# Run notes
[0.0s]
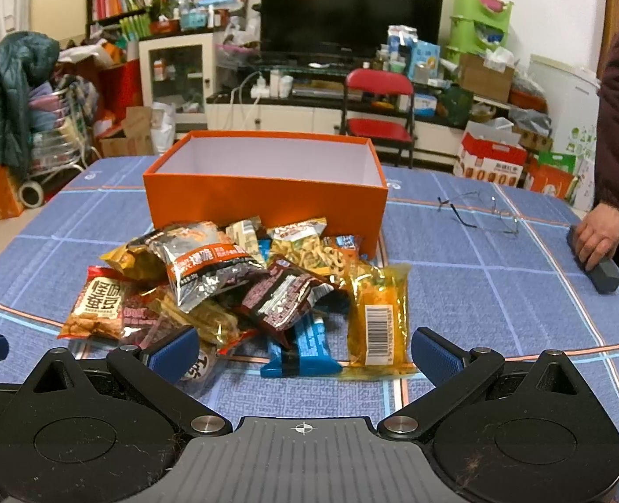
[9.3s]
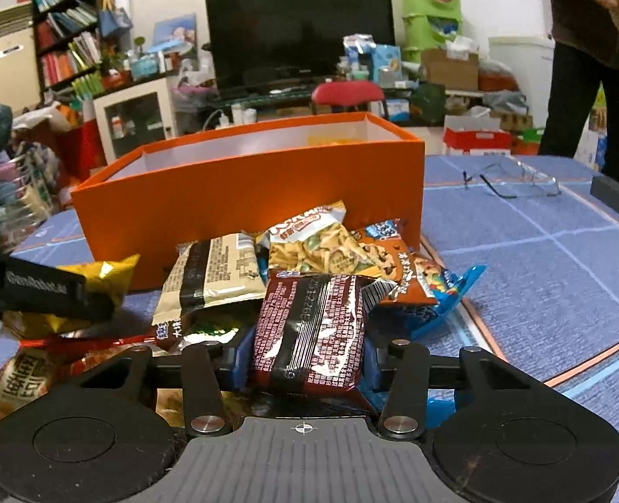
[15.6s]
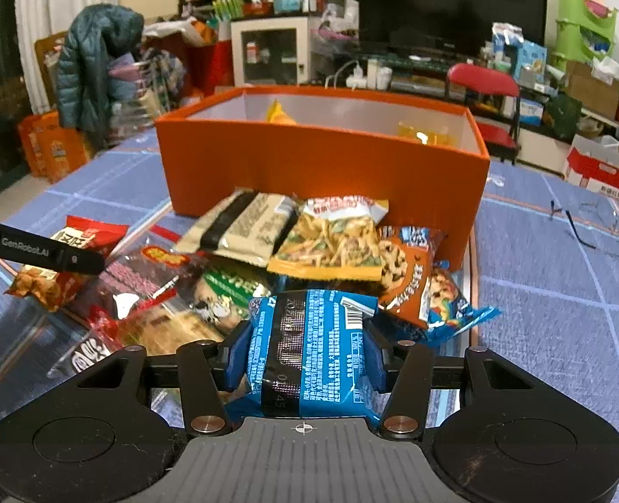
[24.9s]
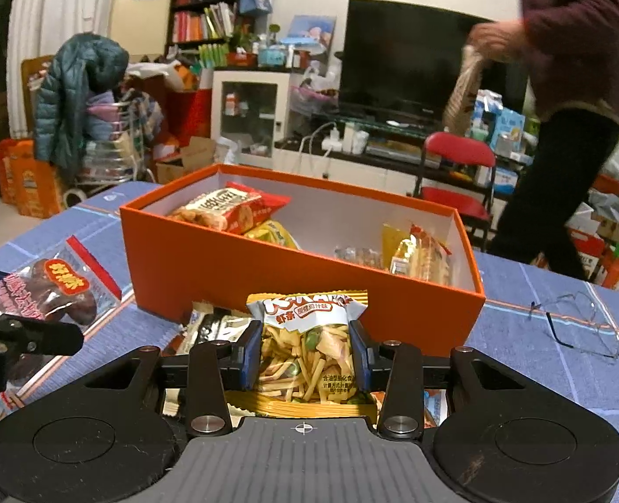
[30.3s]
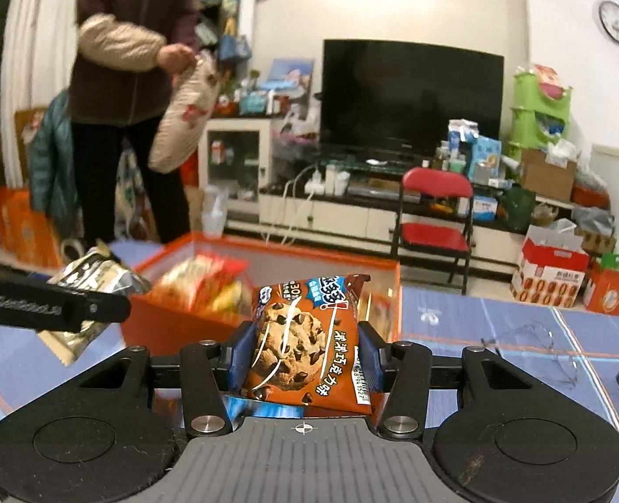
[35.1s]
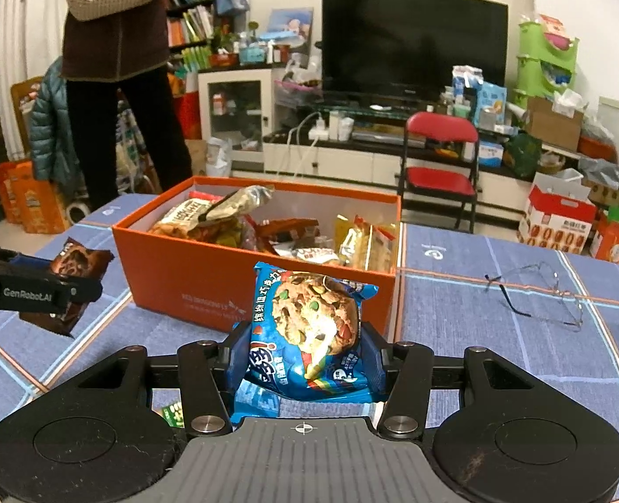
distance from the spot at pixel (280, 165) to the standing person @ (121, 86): 94.1 centimetres.
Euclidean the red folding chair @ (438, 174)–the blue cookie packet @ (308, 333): 126.9 centimetres.
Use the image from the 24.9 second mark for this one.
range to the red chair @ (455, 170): 142.8 centimetres.
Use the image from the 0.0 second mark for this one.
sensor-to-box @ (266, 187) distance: 34.7 centimetres.
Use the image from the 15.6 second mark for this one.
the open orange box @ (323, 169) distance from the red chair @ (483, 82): 118.5 centimetres.
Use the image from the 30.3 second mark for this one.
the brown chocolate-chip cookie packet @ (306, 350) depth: 12.6 centimetres.
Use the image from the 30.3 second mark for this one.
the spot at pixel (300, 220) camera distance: 163.6 centimetres.
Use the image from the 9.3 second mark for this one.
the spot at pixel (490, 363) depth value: 7.7 centimetres.
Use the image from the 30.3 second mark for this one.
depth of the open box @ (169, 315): 27.2 centimetres.
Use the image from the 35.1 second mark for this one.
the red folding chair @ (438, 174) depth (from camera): 123.0 centimetres.
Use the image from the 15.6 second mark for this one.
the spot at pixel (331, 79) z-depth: 146.1 centimetres.
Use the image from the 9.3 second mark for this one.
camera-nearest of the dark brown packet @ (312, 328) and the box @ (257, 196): The dark brown packet.
